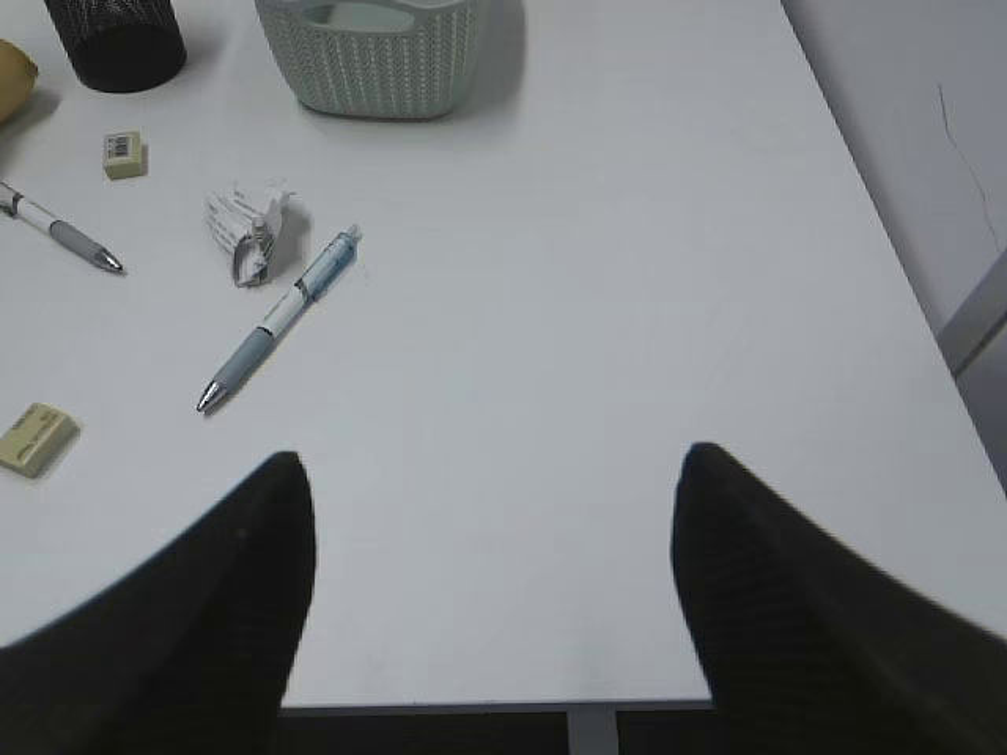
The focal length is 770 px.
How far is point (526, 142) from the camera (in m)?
0.53
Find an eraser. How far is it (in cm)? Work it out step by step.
Pixel: (43, 428)
Endpoints: (16, 423), (53, 457)
Apparent size = √((53 − 16)² + (457 − 423)²) = 50 px
Physical size ≈ 2.4 cm
Depth = focal length × physical size / apparent size = 770 × 2.4 / 50 = 37.0 cm
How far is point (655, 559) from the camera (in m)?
0.35
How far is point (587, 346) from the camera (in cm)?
42.2
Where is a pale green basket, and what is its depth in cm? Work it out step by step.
Pixel: (365, 58)
Endpoints: (276, 59), (475, 59)
Apparent size = 475 − 276 = 199 px
Physical size ≈ 13.0 cm
Depth = focal length × physical size / apparent size = 770 × 13.0 / 199 = 50.3 cm
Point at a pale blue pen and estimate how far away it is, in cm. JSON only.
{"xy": [340, 252], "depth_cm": 45.1}
